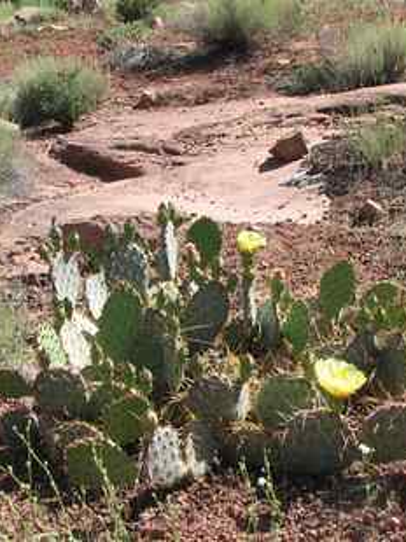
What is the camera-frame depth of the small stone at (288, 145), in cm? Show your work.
Edge pixels: (270, 156), (306, 142)
True size parallel to the image plane ≈ 29.7 cm
Size in the image = sqrt((306 - 270)^2 + (156 - 142)^2) = 39 px
Focal length ≈ 1150 px
Distance = focal length * true size / size in the image = 1150 * 29.7 / 39 = 875.8 cm
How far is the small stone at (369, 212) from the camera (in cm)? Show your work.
Edge pixels: (353, 212), (385, 212)
True size parallel to the image plane ≈ 19.4 cm
Size in the image = 385 - 353 = 32 px
Distance = focal length * true size / size in the image = 1150 * 19.4 / 32 = 697.2 cm
